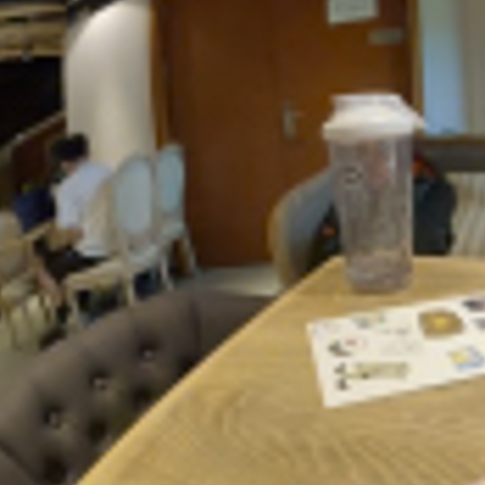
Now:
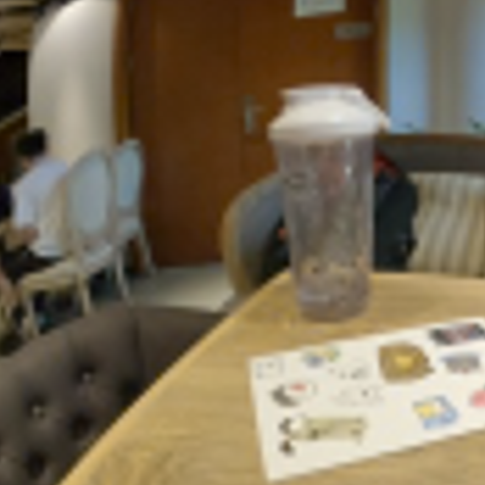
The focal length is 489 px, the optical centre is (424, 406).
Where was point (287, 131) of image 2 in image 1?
[336, 131]
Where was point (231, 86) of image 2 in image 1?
[269, 92]
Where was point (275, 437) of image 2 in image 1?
[332, 377]
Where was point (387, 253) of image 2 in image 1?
[428, 245]
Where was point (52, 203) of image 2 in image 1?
[97, 204]
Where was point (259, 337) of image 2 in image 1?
[315, 307]
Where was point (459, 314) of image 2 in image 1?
out of view
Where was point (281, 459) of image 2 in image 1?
[337, 393]
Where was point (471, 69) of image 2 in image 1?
out of view
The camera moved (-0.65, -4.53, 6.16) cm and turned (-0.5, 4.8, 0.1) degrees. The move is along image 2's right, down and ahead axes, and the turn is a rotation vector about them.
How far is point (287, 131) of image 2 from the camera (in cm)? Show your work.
Match in image 1: (336, 131)
Lens distortion: too large to triangulate
Depth ≈ 34.7 cm
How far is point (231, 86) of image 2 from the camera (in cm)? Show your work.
Match in image 1: (269, 92)
Lens distortion: too large to triangulate
Depth ≈ 241.7 cm
